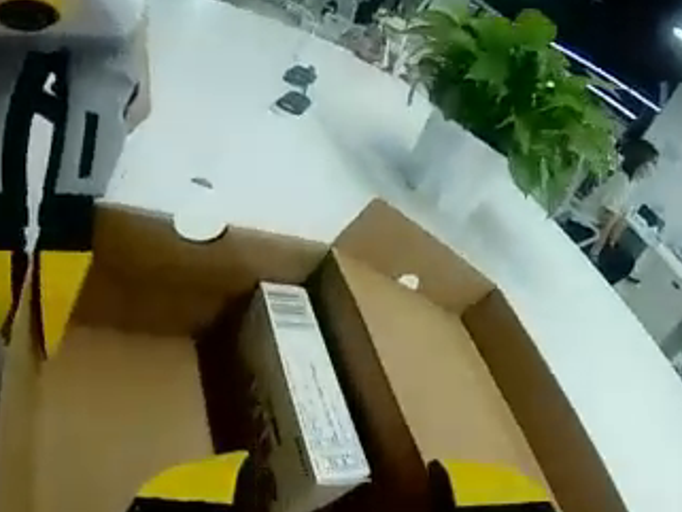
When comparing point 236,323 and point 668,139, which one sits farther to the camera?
point 668,139

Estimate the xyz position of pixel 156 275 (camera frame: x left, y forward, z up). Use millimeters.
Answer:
(99, 225, -10)

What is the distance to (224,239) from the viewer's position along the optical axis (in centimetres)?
22.6

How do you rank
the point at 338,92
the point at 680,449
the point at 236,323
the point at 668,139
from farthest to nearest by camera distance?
the point at 668,139 → the point at 338,92 → the point at 680,449 → the point at 236,323

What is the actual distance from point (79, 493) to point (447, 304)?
27.9 centimetres

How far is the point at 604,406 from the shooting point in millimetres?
478

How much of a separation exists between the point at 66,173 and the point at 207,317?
5.20 inches

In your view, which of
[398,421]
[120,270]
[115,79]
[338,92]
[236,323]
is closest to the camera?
[115,79]

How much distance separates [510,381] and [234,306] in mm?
203

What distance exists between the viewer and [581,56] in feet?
13.812

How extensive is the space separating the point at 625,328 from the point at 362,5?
5287 mm

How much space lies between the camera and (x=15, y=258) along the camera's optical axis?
142 millimetres

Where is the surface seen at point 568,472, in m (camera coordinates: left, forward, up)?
(-0.154, 0.247, -0.144)

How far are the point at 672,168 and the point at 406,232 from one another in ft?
16.918

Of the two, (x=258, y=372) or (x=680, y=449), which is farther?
(x=680, y=449)

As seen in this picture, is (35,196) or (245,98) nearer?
(35,196)

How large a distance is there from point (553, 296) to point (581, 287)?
0.177 m

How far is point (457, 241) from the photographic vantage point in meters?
0.627

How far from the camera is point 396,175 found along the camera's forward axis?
0.714m

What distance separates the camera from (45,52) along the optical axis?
13.7 centimetres

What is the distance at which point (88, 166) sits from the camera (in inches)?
6.06

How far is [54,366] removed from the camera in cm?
20.2

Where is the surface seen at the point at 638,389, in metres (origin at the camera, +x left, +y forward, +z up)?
(-0.478, 0.579, -0.211)
